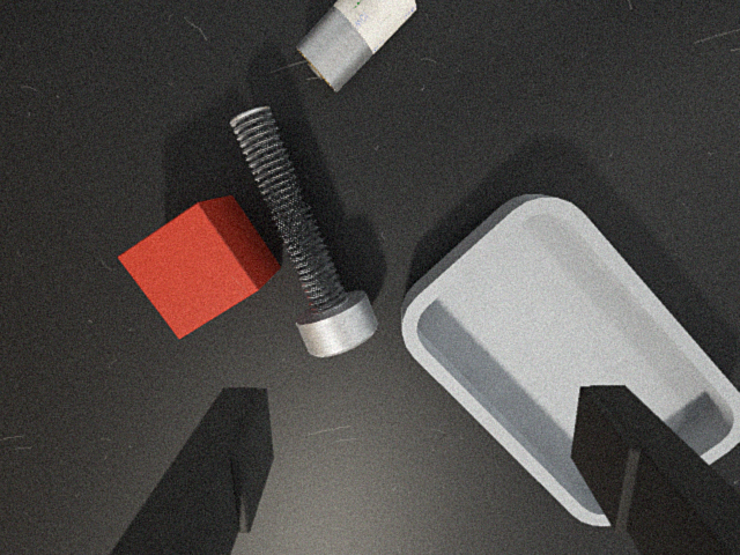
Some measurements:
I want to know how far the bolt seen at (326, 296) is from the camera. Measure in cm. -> 22
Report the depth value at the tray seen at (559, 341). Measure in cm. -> 25
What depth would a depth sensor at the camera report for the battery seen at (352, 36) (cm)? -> 19
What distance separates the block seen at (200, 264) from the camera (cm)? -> 20
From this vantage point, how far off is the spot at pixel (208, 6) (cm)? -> 22
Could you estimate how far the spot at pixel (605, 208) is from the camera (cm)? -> 23
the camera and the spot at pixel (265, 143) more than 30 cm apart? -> no
